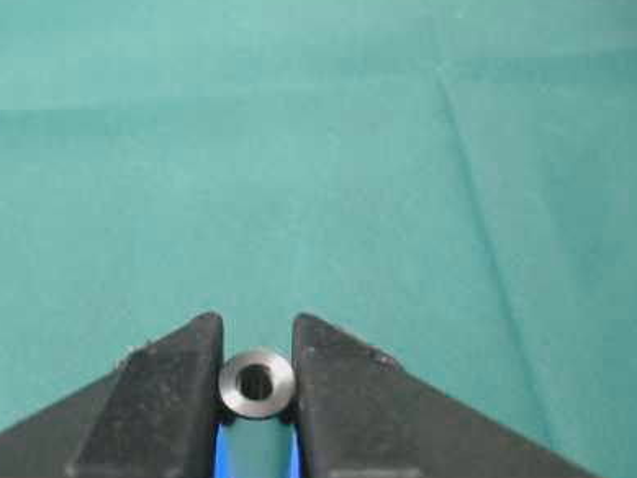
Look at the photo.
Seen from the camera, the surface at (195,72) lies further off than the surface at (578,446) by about 75 mm.
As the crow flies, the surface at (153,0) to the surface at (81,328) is 134 mm.
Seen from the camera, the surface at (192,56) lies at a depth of 355 mm.
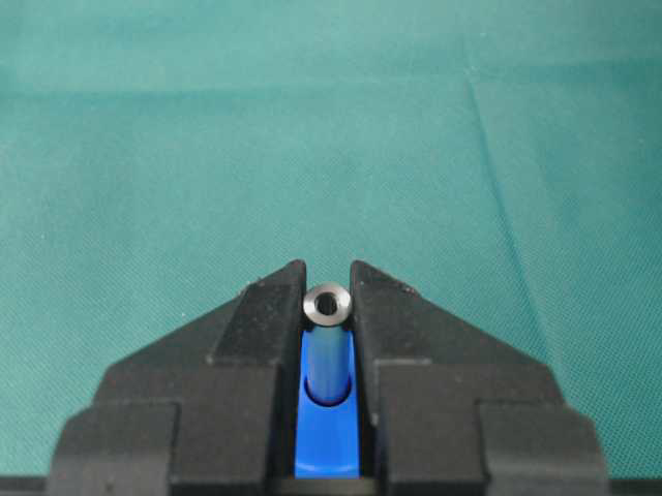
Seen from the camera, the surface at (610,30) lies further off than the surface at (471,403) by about 249 mm.
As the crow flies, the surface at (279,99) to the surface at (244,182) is 49 mm.
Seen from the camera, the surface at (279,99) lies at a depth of 306 mm.
